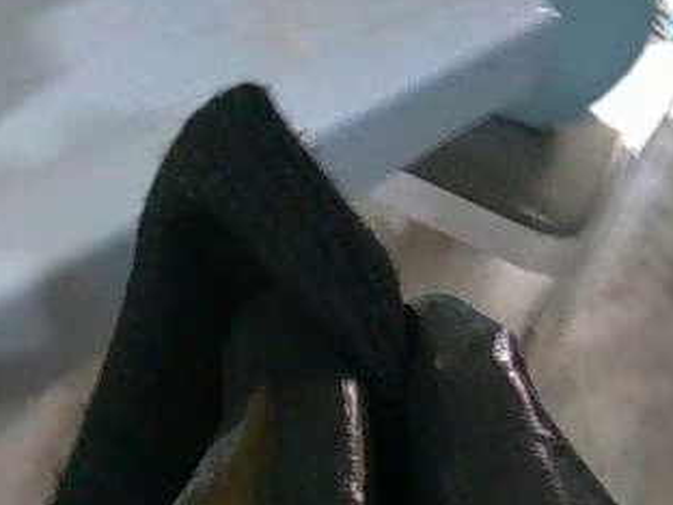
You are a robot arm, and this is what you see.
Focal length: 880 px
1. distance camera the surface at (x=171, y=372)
Around 9.8 cm.
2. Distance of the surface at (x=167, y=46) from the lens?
Approximately 29.6 cm.
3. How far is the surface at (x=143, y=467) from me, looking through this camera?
Looks like 9.5 cm.
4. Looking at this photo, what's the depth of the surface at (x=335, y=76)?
Somewhere near 31.2 cm.
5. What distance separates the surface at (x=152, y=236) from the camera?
Depth: 9.8 cm.
